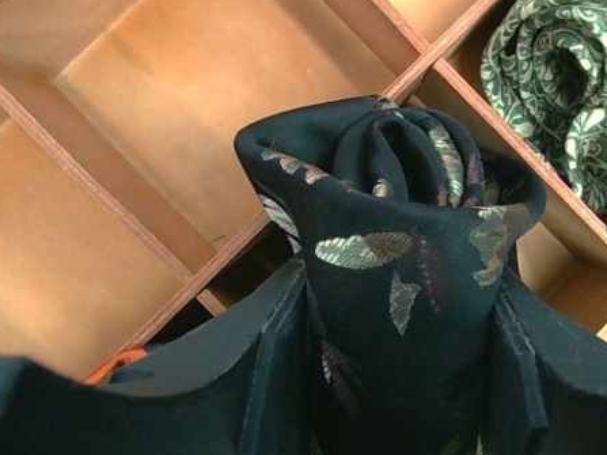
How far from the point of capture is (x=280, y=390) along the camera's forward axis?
10.4 cm

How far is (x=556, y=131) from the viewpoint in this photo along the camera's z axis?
173mm

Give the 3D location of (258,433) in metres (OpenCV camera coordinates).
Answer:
(-0.006, 0.031, 0.091)

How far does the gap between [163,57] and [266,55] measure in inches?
1.27

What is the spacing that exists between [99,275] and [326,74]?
0.314 ft

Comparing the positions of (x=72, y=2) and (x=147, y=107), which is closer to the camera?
(x=72, y=2)

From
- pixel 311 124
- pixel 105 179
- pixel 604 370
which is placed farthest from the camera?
pixel 105 179

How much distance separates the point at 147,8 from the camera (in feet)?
0.634

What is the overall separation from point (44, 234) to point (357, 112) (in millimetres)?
115

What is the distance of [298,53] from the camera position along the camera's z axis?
19.0cm

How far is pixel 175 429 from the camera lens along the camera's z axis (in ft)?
0.208

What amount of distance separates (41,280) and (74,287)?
10mm

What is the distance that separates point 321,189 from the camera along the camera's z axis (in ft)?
0.331

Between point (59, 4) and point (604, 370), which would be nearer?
point (604, 370)

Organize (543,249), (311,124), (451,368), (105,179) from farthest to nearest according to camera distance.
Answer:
(543,249)
(105,179)
(311,124)
(451,368)

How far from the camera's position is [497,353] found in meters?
0.100

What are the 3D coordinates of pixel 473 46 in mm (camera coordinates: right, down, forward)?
(54, -57, 177)

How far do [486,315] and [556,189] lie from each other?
58 mm

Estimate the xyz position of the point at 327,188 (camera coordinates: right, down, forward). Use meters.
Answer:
(0.004, -0.007, 0.100)

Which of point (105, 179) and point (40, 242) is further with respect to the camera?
point (40, 242)

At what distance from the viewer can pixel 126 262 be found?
19.7 centimetres

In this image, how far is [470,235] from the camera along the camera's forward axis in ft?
0.306

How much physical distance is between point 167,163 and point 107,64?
36mm
